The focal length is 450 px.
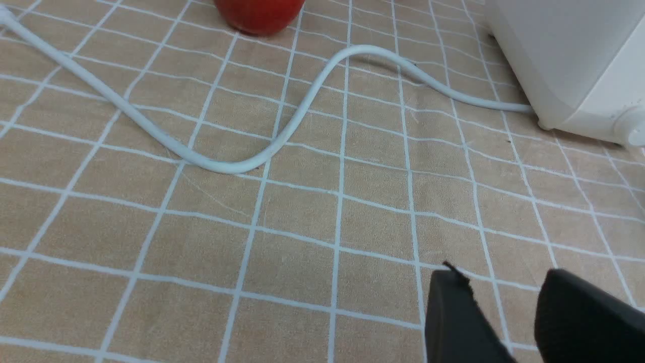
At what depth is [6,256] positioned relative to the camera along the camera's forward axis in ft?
0.623

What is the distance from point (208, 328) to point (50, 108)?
15.6cm

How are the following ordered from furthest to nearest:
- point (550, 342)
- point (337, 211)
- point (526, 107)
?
point (526, 107) > point (337, 211) > point (550, 342)

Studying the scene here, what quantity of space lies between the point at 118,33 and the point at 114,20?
1.6 cm

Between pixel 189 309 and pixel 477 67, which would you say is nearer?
pixel 189 309

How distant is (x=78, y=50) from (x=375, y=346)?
0.257 meters

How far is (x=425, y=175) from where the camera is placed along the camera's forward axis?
1.064ft

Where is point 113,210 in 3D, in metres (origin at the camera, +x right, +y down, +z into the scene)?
(-0.103, 0.012, 0.221)

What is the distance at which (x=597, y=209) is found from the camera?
36.6cm

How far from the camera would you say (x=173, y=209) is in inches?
9.18

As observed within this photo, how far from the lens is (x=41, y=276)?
18.9 cm

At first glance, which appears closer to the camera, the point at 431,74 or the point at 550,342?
the point at 550,342

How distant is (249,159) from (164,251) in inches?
3.13

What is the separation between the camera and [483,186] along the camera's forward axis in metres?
0.339

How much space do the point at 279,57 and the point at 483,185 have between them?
18.9 centimetres

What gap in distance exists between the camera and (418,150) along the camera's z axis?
1.127 feet

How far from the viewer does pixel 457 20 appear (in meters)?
0.555

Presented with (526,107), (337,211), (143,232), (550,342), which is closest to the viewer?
(550,342)

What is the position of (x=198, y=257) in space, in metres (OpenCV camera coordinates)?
(-0.061, 0.034, 0.219)

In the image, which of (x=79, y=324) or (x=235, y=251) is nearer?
(x=79, y=324)

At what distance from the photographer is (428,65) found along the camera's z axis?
1.454 ft

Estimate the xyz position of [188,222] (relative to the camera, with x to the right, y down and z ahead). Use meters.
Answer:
(-0.070, 0.018, 0.231)

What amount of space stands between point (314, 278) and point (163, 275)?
7.3cm
